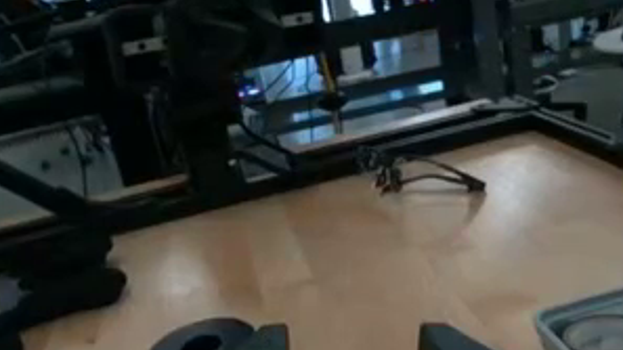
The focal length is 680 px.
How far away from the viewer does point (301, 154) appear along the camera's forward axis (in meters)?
0.810

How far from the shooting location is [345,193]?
27.71 inches

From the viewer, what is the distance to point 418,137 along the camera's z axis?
0.790m

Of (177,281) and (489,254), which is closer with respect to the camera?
(489,254)

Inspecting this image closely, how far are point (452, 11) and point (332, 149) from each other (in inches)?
84.03

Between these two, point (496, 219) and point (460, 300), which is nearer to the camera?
point (460, 300)

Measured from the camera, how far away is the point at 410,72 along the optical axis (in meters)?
3.163

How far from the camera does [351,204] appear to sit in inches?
26.57

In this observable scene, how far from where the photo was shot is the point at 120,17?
54.1 cm

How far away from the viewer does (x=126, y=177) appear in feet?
3.533

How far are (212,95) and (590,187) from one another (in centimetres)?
37.5

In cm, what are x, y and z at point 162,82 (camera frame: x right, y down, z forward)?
(-12.2, -7.5, 56.7)

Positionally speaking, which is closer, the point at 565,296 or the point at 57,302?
the point at 565,296

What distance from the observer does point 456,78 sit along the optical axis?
3.053 metres

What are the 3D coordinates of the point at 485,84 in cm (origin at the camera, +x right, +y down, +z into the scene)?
(67.1, -34.4, 270.3)

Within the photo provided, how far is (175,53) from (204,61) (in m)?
0.024

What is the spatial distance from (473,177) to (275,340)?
0.573 meters

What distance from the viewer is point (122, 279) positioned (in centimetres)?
57.8

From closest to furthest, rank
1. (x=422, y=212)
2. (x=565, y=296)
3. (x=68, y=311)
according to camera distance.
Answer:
1. (x=565, y=296)
2. (x=68, y=311)
3. (x=422, y=212)

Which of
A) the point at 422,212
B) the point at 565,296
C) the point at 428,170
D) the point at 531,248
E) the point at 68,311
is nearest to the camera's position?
the point at 565,296

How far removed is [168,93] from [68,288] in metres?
0.227

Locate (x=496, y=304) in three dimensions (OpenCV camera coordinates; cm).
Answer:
(12.1, 8.6, 44.5)

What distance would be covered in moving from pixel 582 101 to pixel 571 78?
18.5cm
